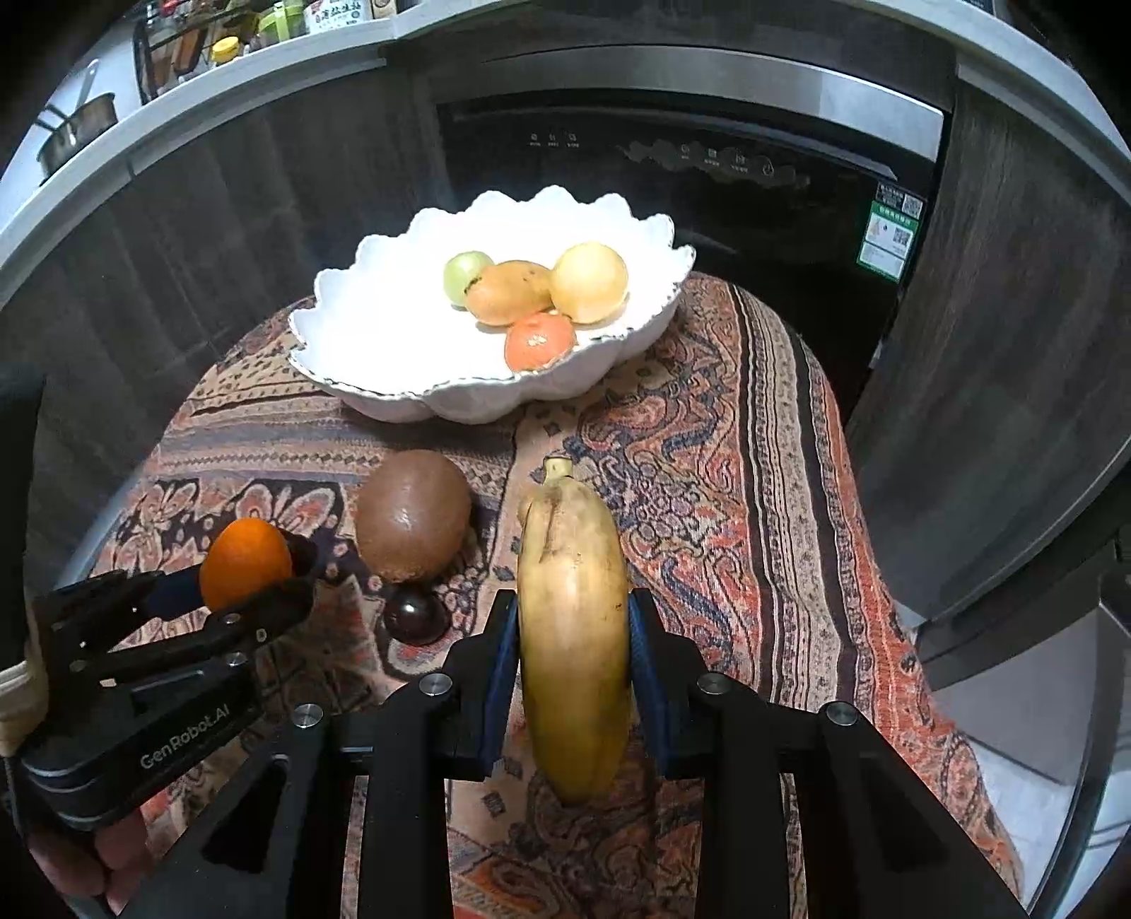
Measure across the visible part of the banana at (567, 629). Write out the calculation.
Physical size ~ 2.7 cm
Endpoints: (519, 631), (628, 628)
Size in pixels = sqrt((628 - 519)**2 + (631 - 628)**2) = 109 px
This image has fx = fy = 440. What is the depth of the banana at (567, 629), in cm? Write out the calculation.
Depth = focal length * physical size / size in pixels = 440 * 2.7 / 109 = 10.9 cm
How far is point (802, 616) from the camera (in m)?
0.171
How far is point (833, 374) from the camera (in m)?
0.397
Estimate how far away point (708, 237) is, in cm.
38.1
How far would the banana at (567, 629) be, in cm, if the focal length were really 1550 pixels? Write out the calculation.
Depth = focal length * physical size / size in pixels = 1550 * 2.7 / 109 = 38.4 cm
